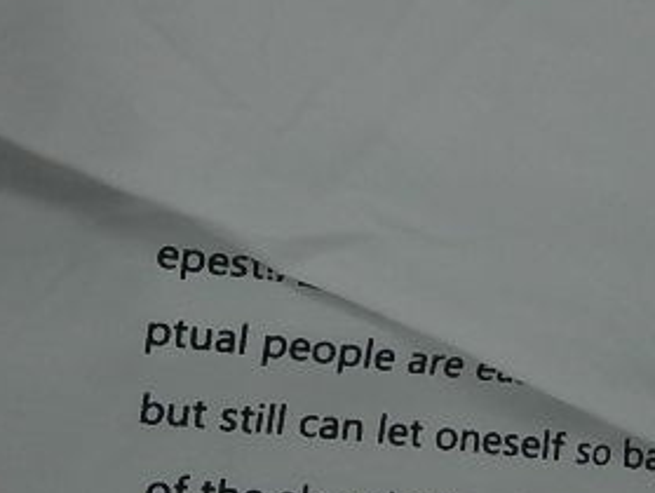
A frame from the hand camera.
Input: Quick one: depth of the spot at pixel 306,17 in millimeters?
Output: approx. 331 mm
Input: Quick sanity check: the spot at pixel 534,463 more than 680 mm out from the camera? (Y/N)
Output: N
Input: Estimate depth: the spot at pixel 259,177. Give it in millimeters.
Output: approx. 322 mm
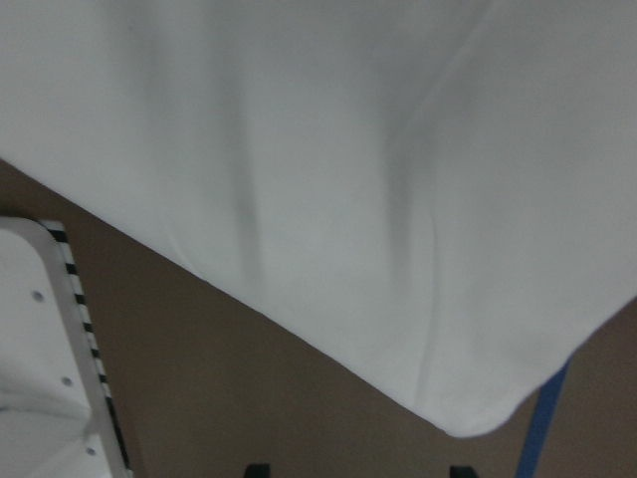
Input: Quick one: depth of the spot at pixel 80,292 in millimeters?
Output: approx. 256 mm
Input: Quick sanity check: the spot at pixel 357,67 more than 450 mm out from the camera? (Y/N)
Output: N
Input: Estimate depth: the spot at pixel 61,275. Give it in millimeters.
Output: approx. 250 mm
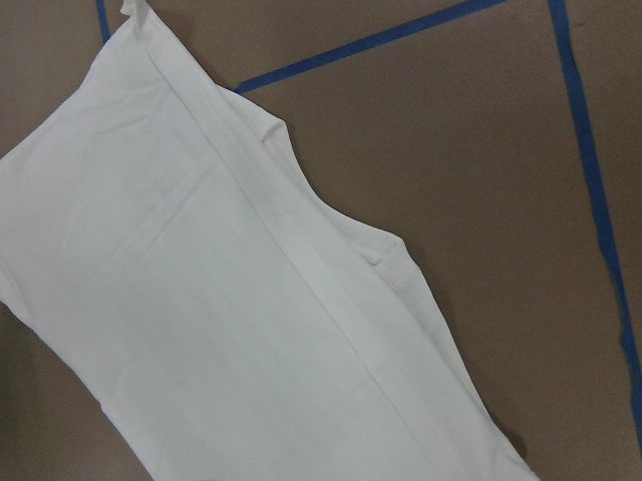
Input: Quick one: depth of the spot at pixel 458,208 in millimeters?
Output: approx. 350 mm
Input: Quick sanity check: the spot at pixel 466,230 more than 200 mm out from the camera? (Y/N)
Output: Y
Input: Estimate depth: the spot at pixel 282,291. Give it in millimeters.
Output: approx. 399 mm
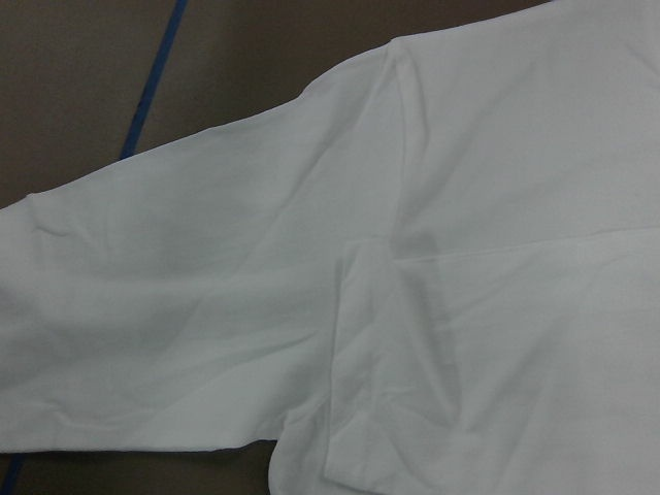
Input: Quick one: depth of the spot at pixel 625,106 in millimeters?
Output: approx. 285 mm
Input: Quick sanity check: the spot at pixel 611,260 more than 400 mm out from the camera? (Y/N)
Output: N
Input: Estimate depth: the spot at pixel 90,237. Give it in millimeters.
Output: approx. 318 mm
